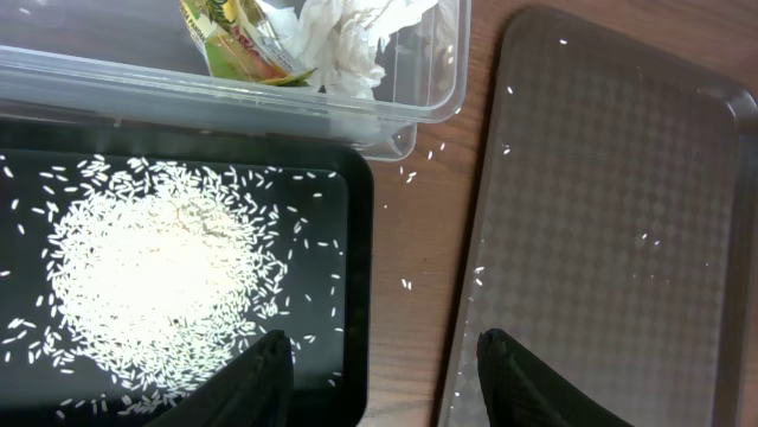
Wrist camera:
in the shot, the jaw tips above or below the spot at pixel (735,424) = Above
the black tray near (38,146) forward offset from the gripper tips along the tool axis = 16 centimetres
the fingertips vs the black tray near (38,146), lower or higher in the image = Lower
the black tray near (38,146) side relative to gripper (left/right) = Left
